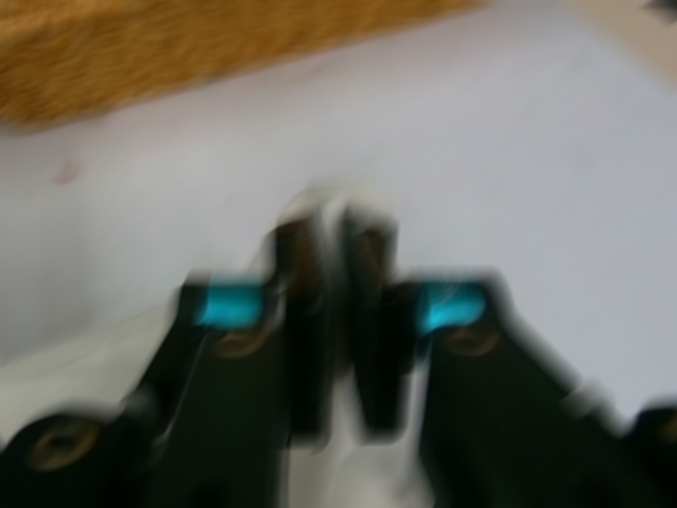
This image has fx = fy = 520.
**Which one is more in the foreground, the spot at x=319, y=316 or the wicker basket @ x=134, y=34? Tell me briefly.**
The spot at x=319, y=316, it seems.

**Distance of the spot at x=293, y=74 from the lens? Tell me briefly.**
33.0 cm, roughly.

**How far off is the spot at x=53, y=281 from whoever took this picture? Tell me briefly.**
That's 23.2 cm.

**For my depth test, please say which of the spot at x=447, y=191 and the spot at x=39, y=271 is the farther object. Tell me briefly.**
That would be the spot at x=447, y=191.

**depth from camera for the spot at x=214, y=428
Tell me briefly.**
The spot at x=214, y=428 sits about 5.4 cm away.

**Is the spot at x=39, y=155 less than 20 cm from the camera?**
No

